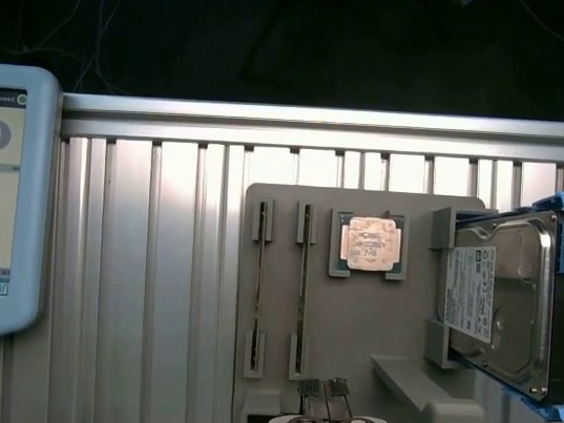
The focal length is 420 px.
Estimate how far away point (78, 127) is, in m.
0.355
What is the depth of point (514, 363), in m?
0.232
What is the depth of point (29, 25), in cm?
119.5
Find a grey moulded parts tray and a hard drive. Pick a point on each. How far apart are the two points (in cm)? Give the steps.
Grey moulded parts tray: pixel (316, 314), depth ≈ 35.3 cm
Hard drive: pixel (512, 309), depth ≈ 23.7 cm
Offset in the image plane ≈ 10.8 cm
Depth offset = 35.3 - 23.7 = 11.6 cm
Total distance = sqrt(offset in the image plane^2 + depth offset^2) = sqrt(10.8^2 + 11.6^2) = 15.8 cm
